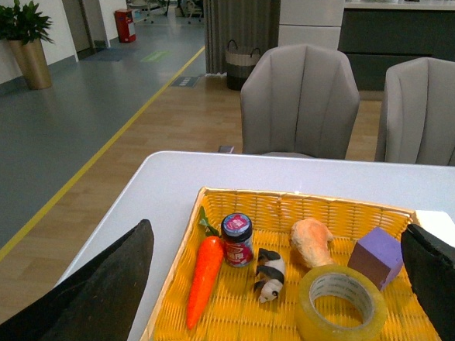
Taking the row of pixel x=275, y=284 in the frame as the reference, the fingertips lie above it.
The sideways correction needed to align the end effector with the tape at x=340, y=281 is 0.12 m right.
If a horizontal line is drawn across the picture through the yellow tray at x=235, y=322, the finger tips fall above it.
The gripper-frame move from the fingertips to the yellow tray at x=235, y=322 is 0.02 m left, 0.32 m down and 0.18 m forward.
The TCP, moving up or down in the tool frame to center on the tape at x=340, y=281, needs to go 0.28 m down.
